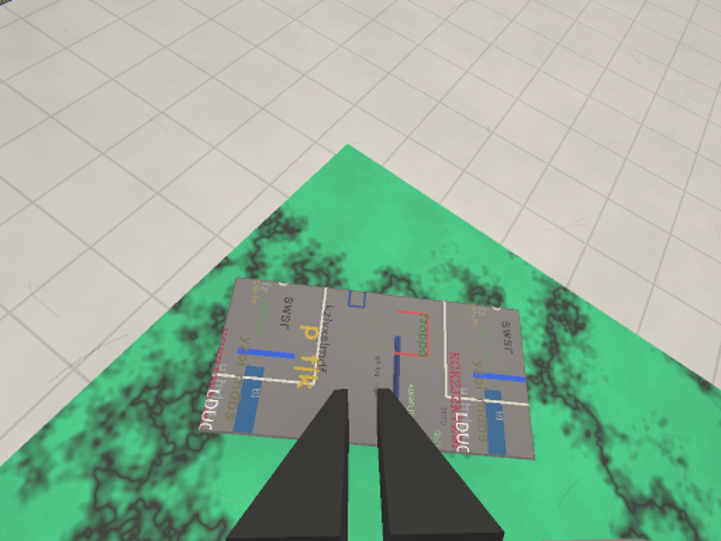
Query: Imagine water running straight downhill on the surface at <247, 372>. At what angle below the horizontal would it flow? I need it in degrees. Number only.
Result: 0
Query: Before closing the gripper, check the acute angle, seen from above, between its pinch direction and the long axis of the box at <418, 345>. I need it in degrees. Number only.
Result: 6
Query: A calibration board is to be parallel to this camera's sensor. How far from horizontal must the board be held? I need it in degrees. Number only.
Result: 25
